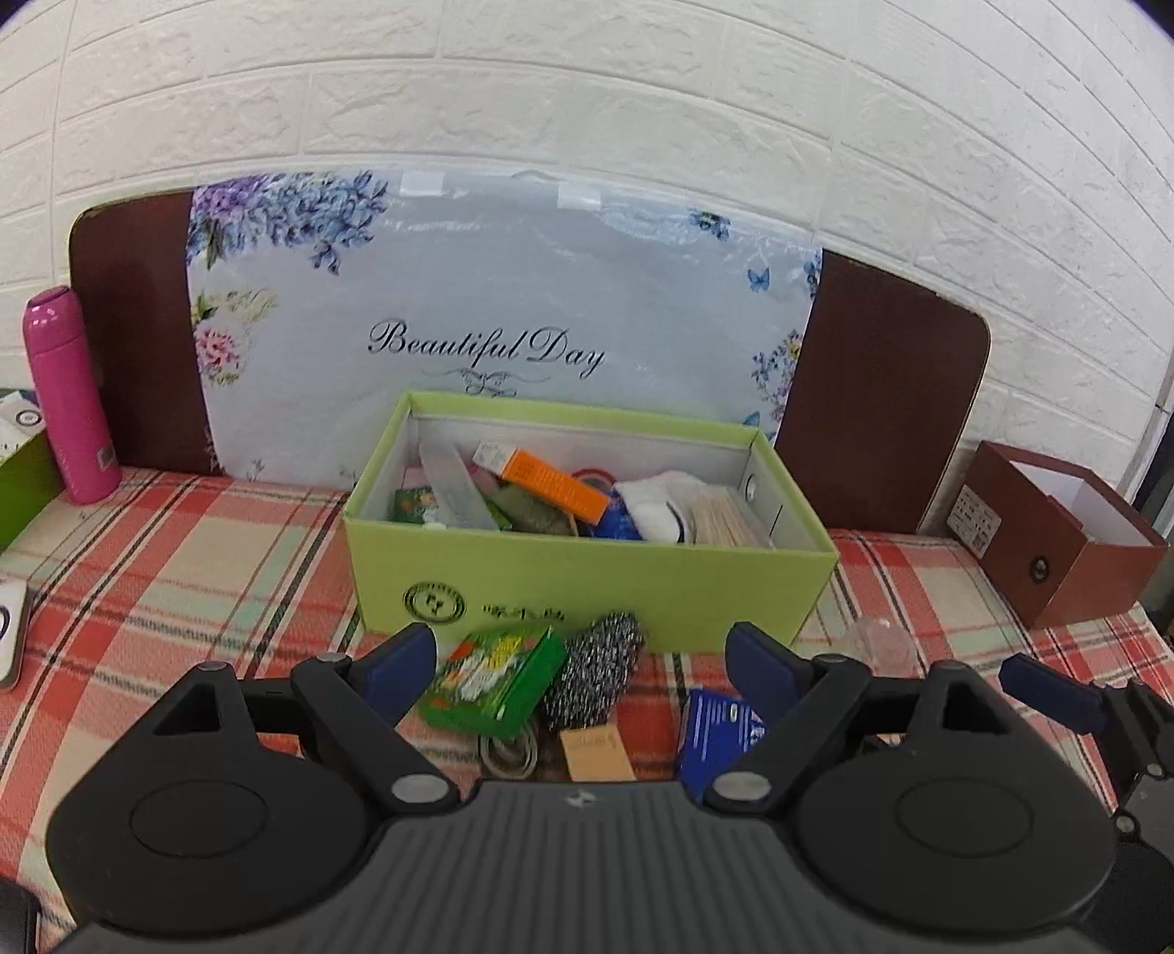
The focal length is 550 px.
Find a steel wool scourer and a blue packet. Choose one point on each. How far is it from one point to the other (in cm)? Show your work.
Steel wool scourer: at (599, 668), depth ≈ 27.1 cm
Blue packet: at (716, 734), depth ≈ 26.2 cm
Difference in the image plane ≈ 7.2 cm
Depth difference = 27.1 − 26.2 = 0.9 cm
Total distance = √(difference in the image plane² + depth difference²) = √(7.2² + 0.9²) = 7.3 cm
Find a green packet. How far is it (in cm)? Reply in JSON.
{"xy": [496, 683], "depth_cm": 24.5}
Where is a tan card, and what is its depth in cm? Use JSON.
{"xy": [596, 753], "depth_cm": 24.2}
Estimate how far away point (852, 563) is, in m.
0.426
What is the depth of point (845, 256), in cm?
35.3
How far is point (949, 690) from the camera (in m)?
0.073
